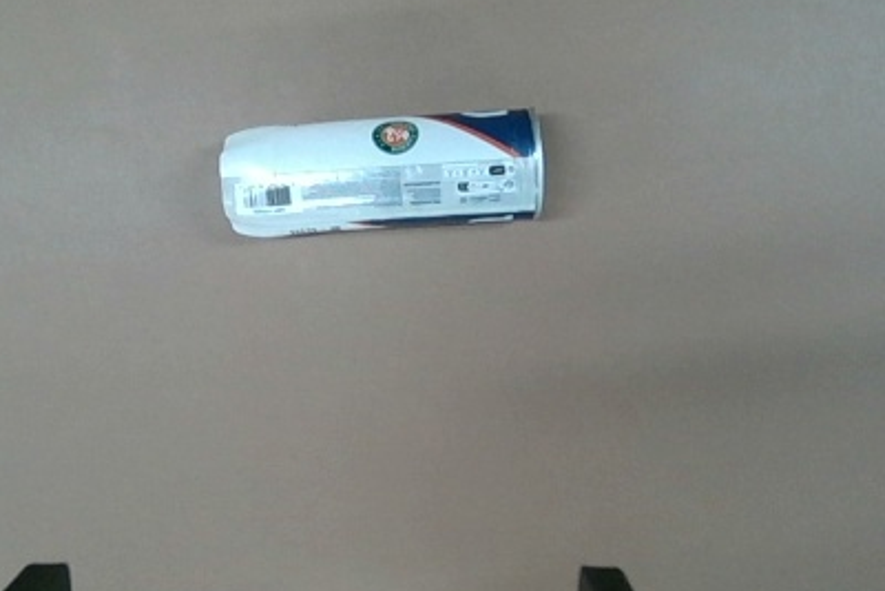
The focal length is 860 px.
I'm curious how wide the can is. Answer in a sentence. -> I'd estimate 2.8in.
I'd like the distance from the camera to the can. Answer in a sentence. -> It's roughly 21.7in from the lens.
What's the physical length of the can? Answer in a sentence. -> That's around 8.2in.
